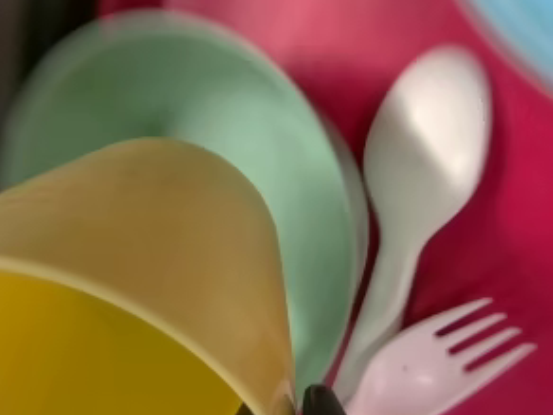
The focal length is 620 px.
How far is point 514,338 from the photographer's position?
0.572 ft

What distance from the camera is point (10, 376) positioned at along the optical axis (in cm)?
12.1

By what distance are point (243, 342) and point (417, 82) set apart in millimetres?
114

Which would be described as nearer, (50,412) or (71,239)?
(71,239)

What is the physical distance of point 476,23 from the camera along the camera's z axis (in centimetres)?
16.8

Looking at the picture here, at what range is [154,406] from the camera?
0.433ft

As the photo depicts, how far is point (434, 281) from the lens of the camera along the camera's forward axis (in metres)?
0.184

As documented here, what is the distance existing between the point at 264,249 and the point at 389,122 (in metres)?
0.075

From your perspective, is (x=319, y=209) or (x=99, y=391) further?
(x=319, y=209)

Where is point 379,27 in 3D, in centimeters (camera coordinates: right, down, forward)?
(3.1, -5.4, 18.1)

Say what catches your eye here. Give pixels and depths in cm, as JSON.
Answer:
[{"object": "yellow cup", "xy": [14, 360], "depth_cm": 12.2}]

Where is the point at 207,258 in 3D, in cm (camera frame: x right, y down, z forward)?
(-1.0, 0.7, 9.0)

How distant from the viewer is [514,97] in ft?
0.547

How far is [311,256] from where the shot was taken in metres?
0.183

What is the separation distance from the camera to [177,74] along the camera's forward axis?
194 millimetres

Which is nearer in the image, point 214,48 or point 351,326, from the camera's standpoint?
point 214,48

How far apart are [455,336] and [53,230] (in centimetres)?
12.8
